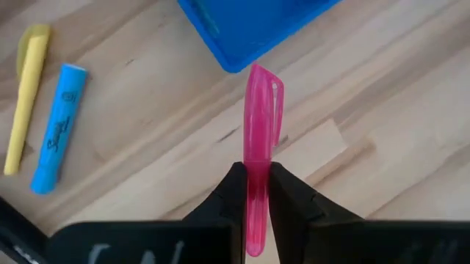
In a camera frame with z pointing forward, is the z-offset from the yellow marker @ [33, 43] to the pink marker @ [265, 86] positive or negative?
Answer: Negative
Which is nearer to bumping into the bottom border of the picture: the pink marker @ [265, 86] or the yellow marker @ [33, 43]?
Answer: The pink marker
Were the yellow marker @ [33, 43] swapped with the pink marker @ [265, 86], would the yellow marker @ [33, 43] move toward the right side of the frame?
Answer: Yes
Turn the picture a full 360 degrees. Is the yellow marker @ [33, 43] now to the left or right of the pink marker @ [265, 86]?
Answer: Left
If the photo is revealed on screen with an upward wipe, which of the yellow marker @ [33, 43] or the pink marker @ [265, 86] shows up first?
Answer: The pink marker
